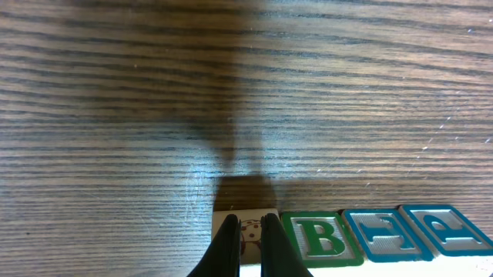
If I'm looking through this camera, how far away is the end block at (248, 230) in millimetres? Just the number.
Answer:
103
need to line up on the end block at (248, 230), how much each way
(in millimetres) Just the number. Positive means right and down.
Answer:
1, 7
